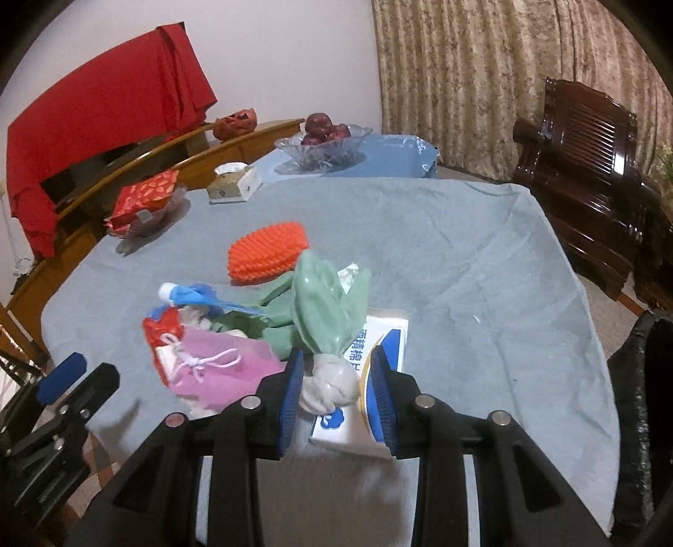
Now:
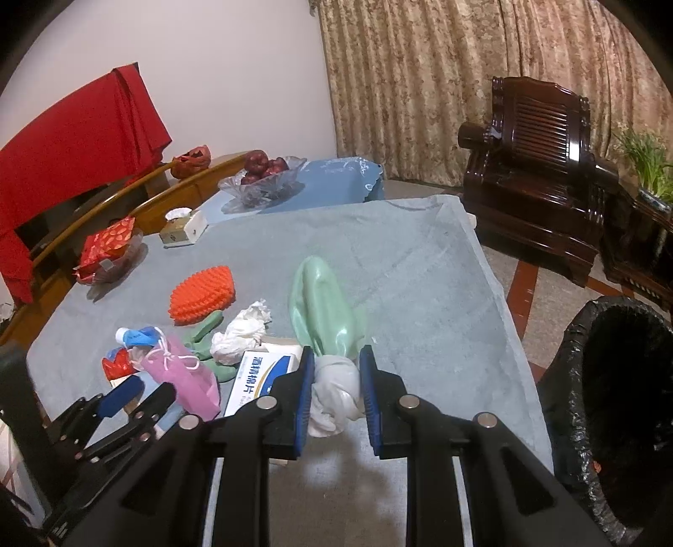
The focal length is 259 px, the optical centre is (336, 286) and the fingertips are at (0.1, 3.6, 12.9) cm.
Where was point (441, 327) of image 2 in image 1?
[530, 314]
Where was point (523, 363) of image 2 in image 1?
[603, 357]
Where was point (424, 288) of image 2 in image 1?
[511, 273]
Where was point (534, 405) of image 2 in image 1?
[611, 396]
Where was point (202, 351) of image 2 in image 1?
[274, 316]
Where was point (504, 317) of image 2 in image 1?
[588, 311]
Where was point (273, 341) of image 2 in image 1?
[370, 312]
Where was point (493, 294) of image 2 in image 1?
[577, 288]
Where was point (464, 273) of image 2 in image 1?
[546, 263]
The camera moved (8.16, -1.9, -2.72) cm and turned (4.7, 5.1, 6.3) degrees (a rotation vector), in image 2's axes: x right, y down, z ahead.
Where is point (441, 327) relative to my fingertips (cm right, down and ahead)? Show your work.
In image 1: (530, 314)
Lens distortion: too large to triangulate
Depth by eye: about 26.8 cm
Right of the camera: about 11.5 cm
Down from the camera: about 4.5 cm
From the fingertips = (right, down, depth) - fingertips = (11.5, 4.5, 26.8) - (0.1, 3.6, 12.9) = (11.4, 0.9, 13.9) cm
Is that point where the fingertips would close? no
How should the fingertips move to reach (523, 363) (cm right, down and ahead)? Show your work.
In image 1: (603, 357)
Lens distortion: too large to triangulate
Depth by eye: about 19.5 cm
Right of the camera: about 18.2 cm
Down from the camera: about 7.5 cm
From the fingertips = (right, down, depth) - fingertips = (18.2, 7.5, 19.5) - (0.1, 3.6, 12.9) = (18.1, 3.9, 6.6) cm
Is that point where the fingertips would close? no
